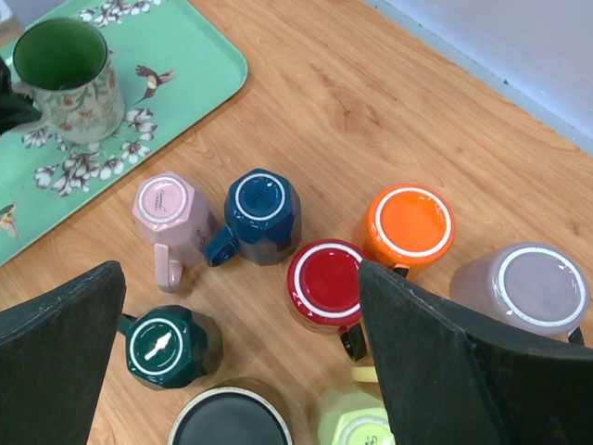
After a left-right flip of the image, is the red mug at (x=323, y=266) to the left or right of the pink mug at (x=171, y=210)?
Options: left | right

left

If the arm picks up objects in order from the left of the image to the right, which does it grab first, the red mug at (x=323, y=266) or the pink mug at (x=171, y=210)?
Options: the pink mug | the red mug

the pink mug

